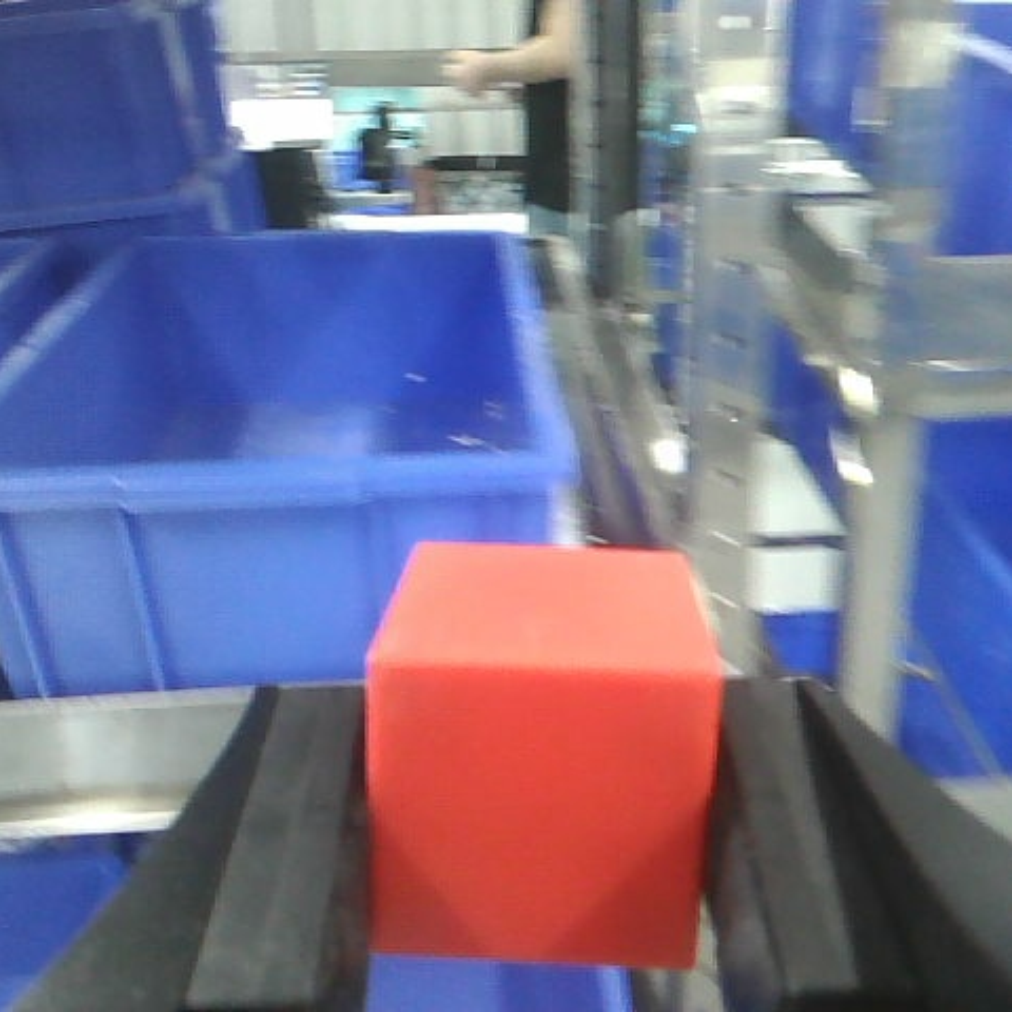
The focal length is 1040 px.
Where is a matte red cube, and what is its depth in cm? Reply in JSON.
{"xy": [540, 738], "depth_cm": 9.9}
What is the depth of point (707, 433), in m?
0.716
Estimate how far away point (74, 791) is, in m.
0.643
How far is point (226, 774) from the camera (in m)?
0.095
